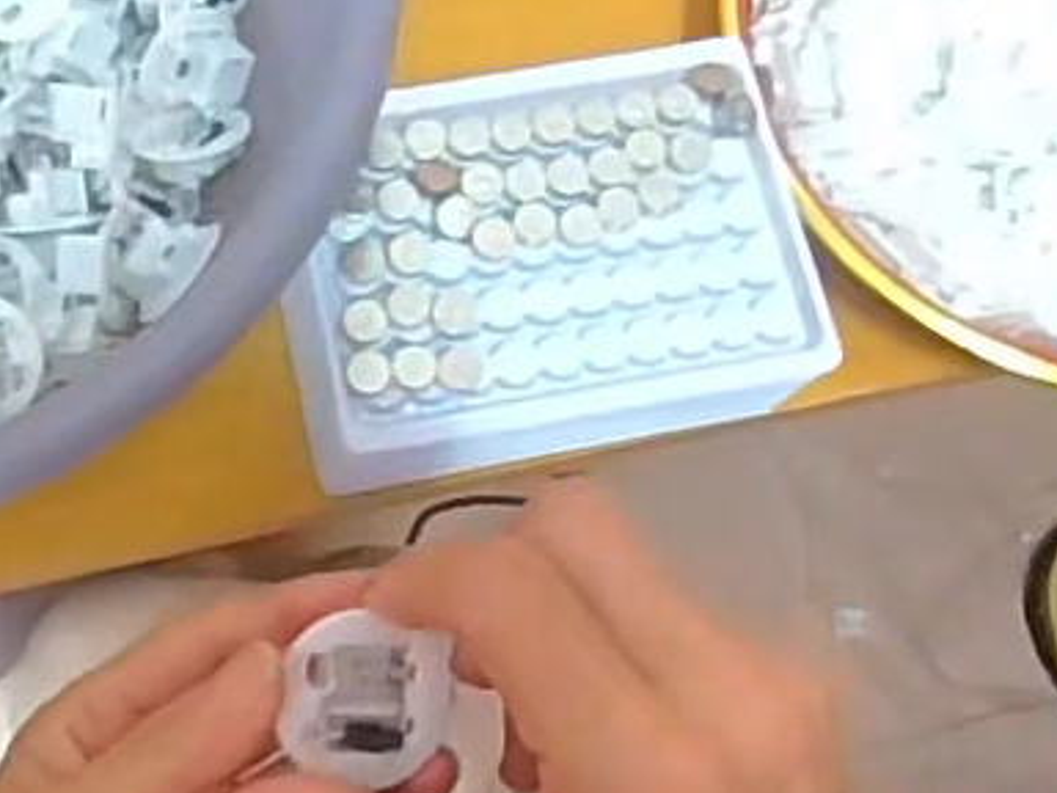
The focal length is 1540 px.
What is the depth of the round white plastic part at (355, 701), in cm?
28.7
